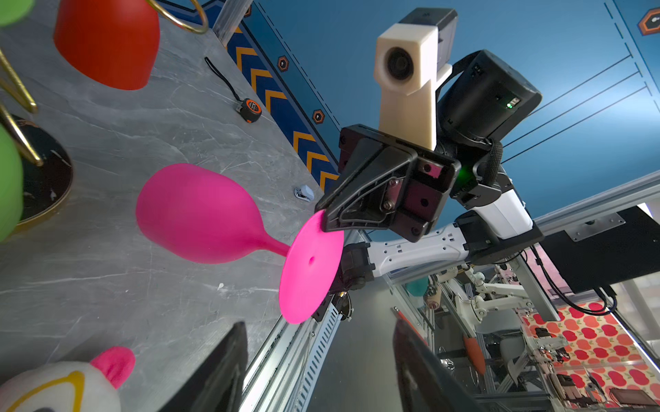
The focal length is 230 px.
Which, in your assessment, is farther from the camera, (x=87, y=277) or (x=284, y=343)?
(x=284, y=343)

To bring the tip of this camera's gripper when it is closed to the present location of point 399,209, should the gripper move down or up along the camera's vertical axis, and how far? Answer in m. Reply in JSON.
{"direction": "up", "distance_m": 0.045}

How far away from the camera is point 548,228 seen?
0.630 metres

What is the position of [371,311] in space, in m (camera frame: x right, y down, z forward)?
(0.149, 0.306, 0.692)

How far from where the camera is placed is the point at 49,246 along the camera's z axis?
0.897 feet

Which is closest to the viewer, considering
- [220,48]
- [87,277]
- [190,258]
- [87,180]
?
[190,258]

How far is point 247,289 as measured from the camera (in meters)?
0.432

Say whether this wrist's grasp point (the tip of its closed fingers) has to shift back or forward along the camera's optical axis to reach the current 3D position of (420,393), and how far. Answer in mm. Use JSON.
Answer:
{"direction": "back", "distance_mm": 23}

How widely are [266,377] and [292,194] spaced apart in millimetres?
402

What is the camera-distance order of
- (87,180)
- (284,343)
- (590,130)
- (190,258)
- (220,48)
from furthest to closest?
(220,48), (590,130), (284,343), (87,180), (190,258)

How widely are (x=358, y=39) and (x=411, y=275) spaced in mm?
731

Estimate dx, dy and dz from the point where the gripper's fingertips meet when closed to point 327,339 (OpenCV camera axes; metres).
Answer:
(0.013, 0.238, 0.426)

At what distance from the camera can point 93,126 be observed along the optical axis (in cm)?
36.3

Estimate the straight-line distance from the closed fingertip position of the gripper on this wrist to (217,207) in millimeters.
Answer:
130

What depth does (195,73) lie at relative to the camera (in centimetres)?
58.9

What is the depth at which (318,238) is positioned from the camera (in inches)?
6.22

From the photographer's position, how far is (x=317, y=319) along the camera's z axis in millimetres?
518

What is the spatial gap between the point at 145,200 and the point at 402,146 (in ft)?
0.717

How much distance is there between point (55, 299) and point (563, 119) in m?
0.963

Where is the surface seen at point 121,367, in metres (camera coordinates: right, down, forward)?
(-0.211, 0.164, 0.244)

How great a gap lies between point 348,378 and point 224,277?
13.94 inches

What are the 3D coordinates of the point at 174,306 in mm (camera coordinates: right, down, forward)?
(-215, 143, 338)

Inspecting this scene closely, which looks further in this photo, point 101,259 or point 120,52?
point 101,259

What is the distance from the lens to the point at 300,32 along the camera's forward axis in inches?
28.06

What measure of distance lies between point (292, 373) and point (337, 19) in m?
0.827

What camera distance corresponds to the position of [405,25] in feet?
0.461

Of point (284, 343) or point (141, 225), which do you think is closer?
point (141, 225)
